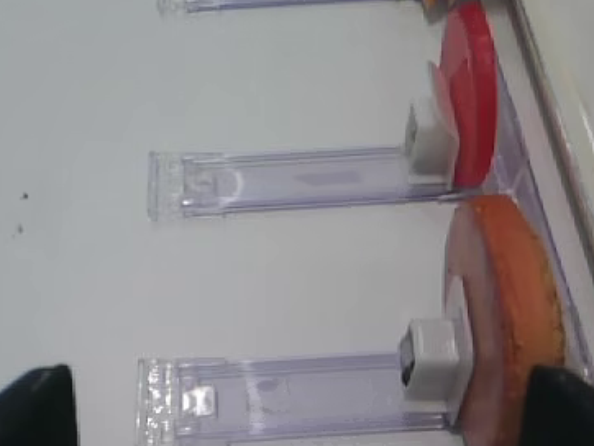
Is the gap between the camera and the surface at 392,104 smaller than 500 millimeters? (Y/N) Y.
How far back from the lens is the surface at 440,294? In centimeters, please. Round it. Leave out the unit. 34
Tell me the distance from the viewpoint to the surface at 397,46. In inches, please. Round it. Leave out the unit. 17
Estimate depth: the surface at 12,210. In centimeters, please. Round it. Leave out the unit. 37
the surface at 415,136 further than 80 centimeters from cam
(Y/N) N.
